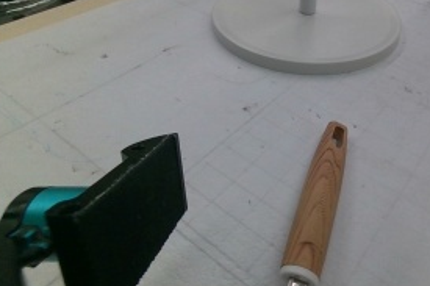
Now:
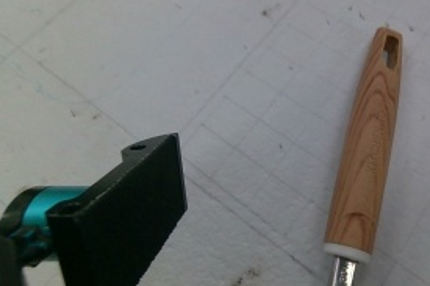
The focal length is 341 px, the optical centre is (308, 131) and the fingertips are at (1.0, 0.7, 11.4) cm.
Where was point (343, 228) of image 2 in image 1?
[296, 253]
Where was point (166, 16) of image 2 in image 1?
[167, 105]
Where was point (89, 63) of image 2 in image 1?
[97, 133]
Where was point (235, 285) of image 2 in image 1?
out of view
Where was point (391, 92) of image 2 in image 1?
[338, 162]
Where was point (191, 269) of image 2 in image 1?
out of view
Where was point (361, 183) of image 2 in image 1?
[313, 221]
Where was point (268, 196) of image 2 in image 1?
[235, 239]
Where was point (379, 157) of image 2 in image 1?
[327, 204]
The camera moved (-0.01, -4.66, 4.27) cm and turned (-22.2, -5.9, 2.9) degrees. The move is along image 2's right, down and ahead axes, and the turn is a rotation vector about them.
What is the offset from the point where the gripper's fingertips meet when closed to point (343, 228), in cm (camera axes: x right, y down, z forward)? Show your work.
Match in image 1: (296, 253)
Lens distortion: small
Corrected for the turn = (296, 253) rotated by (22.2, 5.9, -2.9) degrees = (334, 116)
Parallax in y = 116 - 228 = -112 px
Pixels from centre = 116 - 131 = -15 px
Depth = (focal length * move down - pixels from centre * move ahead) / parallax = (341 * (-4.66) - (-15) * 4.27) / (-112) = (-1589.06 - (-64.05)) / (-112) = -1525.01 / (-112) = 13.6 cm
Right of the camera = (x - centre x) * depth / focal length = (343 - 308) * 13.6 / 341 = 1.4 cm
Down from the camera = (y - centre y) * depth / focal length = (228 - 131) * 13.6 / 341 = 3.9 cm
From the fingertips = (right, down, depth) - fingertips = (1.4, 3.9, 13.6) - (1.0, 0.7, 11.4) = (0.4, 3.2, 2.2) cm
Between the fingers? no
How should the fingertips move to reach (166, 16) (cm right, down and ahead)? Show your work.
Match in image 1: (167, 105)
Lens distortion: small
Corrected for the turn = (167, 105) rotated by (22.2, 5.9, -2.9) degrees = (190, -28)
Parallax in y = -28 - 16 = -44 px
Pixels from centre = -28 - 131 = -159 px
Depth = (focal length * move down - pixels from centre * move ahead) / parallax = (341 * (-4.66) - (-159) * 4.27) / (-44) = (-1589.06 - (-678.93)) / (-44) = -910.13 / (-44) = 20.7 cm
Right of the camera = (x - centre x) * depth / focal length = (166 - 308) * 20.7 / 341 = -8.6 cm
Down from the camera = (y - centre y) * depth / focal length = (16 - 131) * 20.7 / 341 = -7.0 cm
From the fingertips = (right, down, depth) - fingertips = (-8.6, -7.0, 20.7) - (1.0, 0.7, 11.4) = (-9.6, -7.7, 9.3) cm
Between the fingers? no
